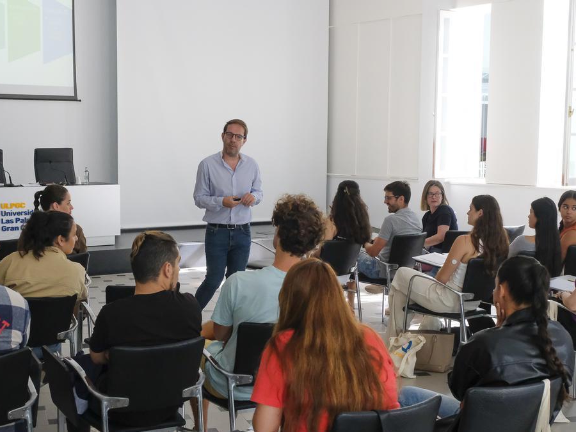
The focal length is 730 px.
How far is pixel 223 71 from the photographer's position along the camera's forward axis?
33.7 ft

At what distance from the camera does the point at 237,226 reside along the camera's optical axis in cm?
531

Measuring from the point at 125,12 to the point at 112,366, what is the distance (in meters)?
7.78

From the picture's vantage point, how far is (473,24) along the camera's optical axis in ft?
32.3

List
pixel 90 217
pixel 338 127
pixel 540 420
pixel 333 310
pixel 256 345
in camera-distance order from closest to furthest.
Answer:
pixel 333 310 < pixel 540 420 < pixel 256 345 < pixel 90 217 < pixel 338 127

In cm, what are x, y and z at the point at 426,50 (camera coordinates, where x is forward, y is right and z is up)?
(970, 183, 218)

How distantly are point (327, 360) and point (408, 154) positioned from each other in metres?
8.47

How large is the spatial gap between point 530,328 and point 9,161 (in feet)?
25.8

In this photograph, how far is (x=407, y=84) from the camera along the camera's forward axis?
10.0 metres

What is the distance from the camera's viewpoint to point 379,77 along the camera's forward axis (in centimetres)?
1044

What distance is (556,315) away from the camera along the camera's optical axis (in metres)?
4.14

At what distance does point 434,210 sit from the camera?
623cm

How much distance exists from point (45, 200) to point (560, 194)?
576 cm

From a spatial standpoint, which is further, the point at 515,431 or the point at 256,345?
the point at 256,345

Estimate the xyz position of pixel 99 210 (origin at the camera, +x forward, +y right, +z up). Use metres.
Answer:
(8.18, -2.14, 0.06)

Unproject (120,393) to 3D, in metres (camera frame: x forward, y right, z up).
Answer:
(2.54, -0.59, -0.63)

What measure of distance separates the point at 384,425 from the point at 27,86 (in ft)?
27.1

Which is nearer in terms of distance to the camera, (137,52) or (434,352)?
(434,352)

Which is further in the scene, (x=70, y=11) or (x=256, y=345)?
(x=70, y=11)

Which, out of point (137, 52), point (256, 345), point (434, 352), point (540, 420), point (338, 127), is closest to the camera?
point (540, 420)

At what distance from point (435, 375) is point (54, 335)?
241cm

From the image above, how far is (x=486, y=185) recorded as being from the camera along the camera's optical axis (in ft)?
30.0

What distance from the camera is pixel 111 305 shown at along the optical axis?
262 cm
